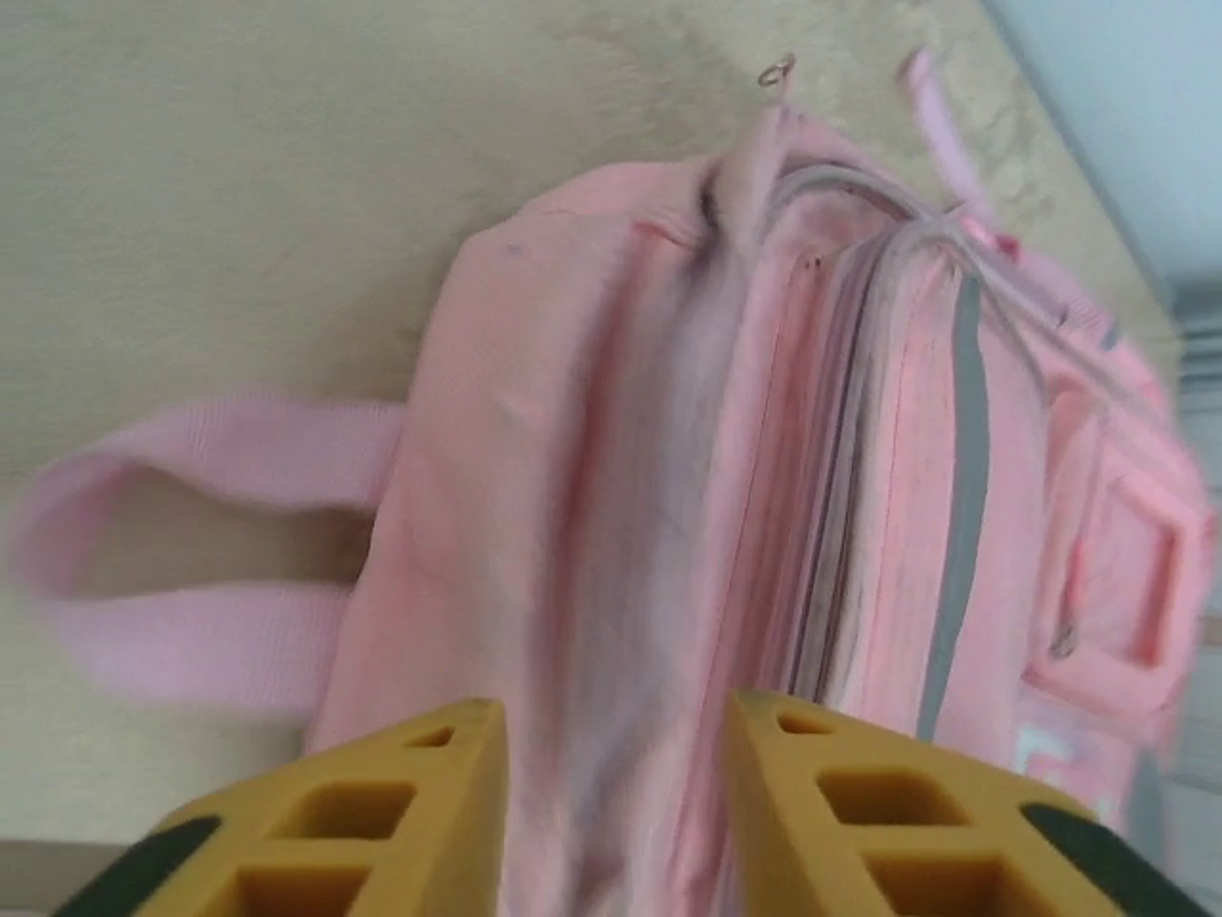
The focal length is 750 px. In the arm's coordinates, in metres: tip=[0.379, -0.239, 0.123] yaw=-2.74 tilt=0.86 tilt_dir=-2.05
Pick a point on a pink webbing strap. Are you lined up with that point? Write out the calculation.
Pink webbing strap: pixel (235, 644)
Going straight down, the gripper lands at: (363, 638)
Offset right in the picture ~ -0.016 m
Offset up in the picture ~ -0.003 m
Picture right, in the arm's axes = (cos(yaw), sin(yaw)) = (cos(-2.74), sin(-2.74)) = (-0.920, -0.391)
Picture up, in the arm's axes = (-sin(yaw), cos(yaw)) = (0.391, -0.920)
Move = offset right * picture right + offset up * picture up = -0.016 * (-0.920, -0.391) + (-0.003) * (0.391, -0.920) = (0.014, 0.009) m
Target = tip + move = (0.379, -0.239) + (0.014, 0.009) = (0.393, -0.230) m
Distance to move = sqrt(0.014**2 + 0.009**2) = 0.017 m
Lined up (within 0.02 m)? 0.017 < 0.02, so yes
